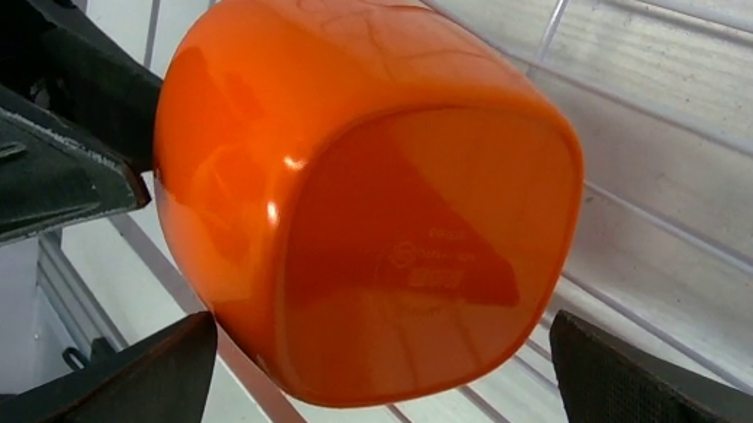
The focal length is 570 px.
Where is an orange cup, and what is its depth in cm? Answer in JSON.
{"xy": [370, 184], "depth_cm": 11.2}
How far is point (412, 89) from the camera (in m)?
0.108
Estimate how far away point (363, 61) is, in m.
0.115
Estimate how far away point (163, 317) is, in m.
0.481
